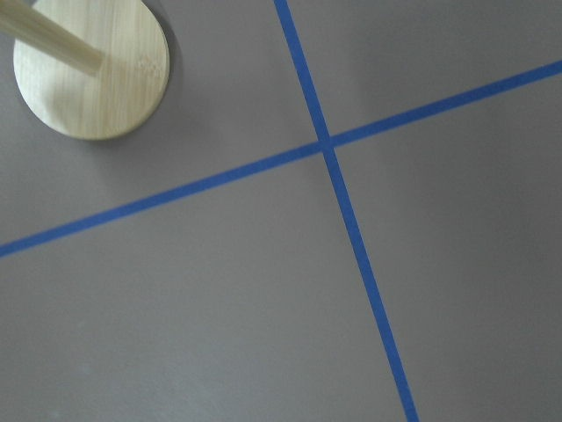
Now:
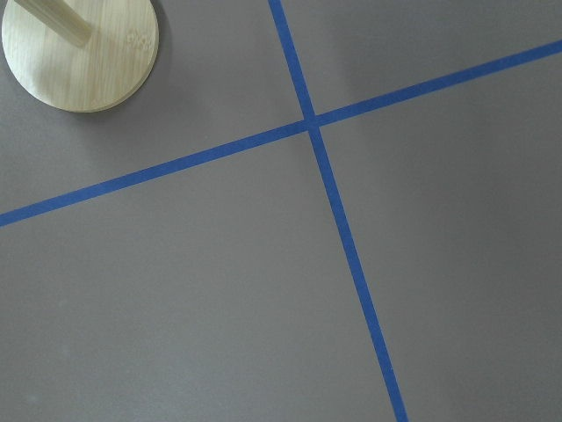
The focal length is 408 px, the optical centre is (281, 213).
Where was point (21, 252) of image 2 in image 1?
[40, 278]
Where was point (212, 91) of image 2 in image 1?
[225, 114]
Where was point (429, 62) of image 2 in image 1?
[447, 79]
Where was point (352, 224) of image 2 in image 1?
[369, 246]
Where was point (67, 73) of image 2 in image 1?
[79, 101]
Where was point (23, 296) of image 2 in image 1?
[43, 321]
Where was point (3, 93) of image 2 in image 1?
[18, 121]
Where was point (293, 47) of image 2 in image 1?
[306, 67]
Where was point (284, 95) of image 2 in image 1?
[297, 116]
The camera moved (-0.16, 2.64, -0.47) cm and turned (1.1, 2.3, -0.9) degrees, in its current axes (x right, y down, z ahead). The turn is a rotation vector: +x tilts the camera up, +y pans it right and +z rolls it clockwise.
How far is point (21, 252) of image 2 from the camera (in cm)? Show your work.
Same point in image 1: (40, 278)
Lens distortion: small
Without the rotation = (40, 278) rotated by (-1.1, -2.3, 0.9) degrees = (15, 284)
Disparity in y = 284 - 252 = 32 px
Pixels from centre = 284 - 213 = 71 px
Depth = (focal length * move down - pixels from centre * move ahead) / disparity = (408 * 2.64 - 71 * (-0.47)) / 32 = (1077.12 - (-33.37)) / 32 = 1110.49 / 32 = 34.7 cm
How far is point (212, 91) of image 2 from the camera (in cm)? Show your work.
Same point in image 1: (225, 114)
Lens distortion: small
Without the rotation = (225, 114) rotated by (-1.1, -2.3, 0.9) degrees = (210, 121)
Disparity in y = 121 - 91 = 30 px
Pixels from centre = 121 - 213 = -92 px
Depth = (focal length * move down - pixels from centre * move ahead) / disparity = (408 * 2.64 - (-92) * (-0.47)) / 30 = (1077.12 - 43.24) / 30 = 1033.88 / 30 = 34.5 cm
